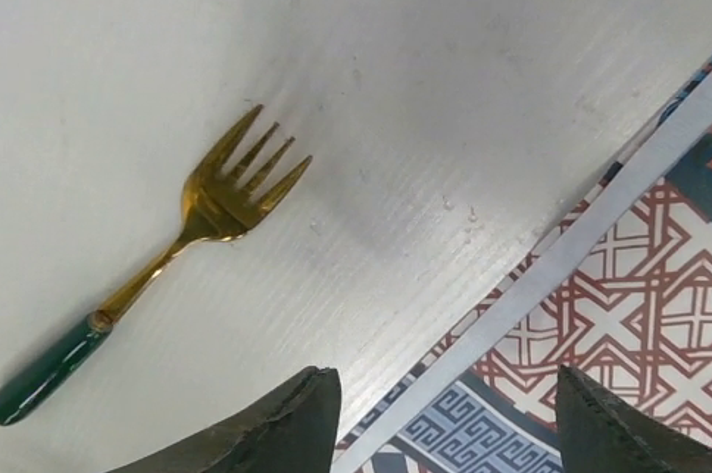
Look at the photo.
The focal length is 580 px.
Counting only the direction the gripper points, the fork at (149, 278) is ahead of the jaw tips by 49 millimetres.
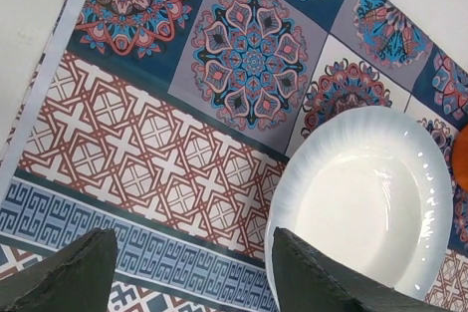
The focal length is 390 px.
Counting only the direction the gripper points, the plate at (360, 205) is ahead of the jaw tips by 140 millimetres.
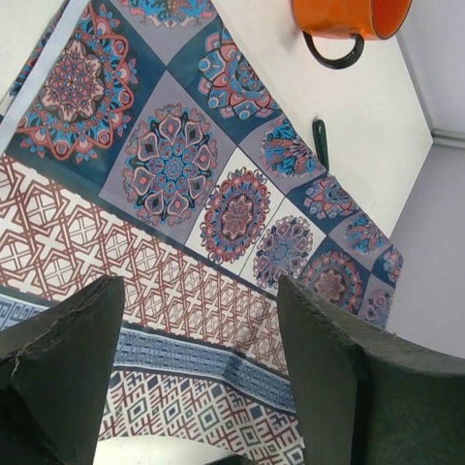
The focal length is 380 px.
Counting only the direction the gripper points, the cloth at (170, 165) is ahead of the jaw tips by 182 millimetres.
